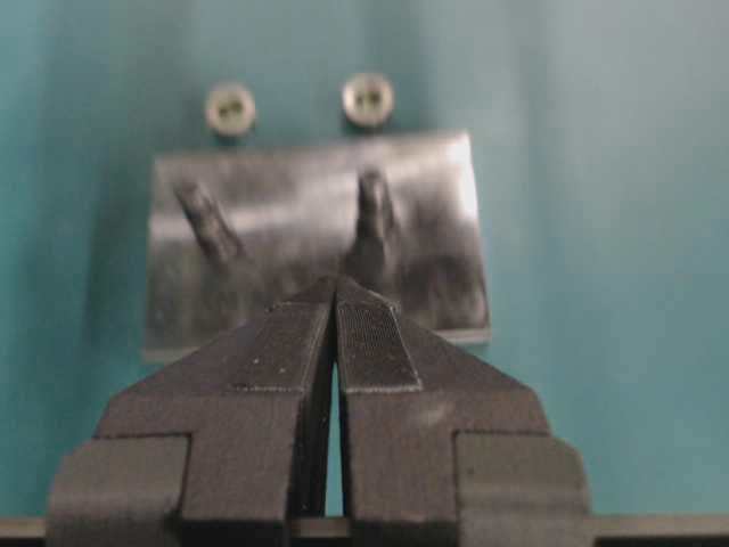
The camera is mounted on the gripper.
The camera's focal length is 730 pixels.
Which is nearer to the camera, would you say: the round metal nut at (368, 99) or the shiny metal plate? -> The shiny metal plate.
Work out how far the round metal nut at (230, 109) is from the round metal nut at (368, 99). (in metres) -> 0.071m.
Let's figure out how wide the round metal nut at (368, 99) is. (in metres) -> 0.025m.
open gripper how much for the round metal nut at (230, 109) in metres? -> 0.026m.
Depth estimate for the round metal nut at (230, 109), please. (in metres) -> 0.374m.
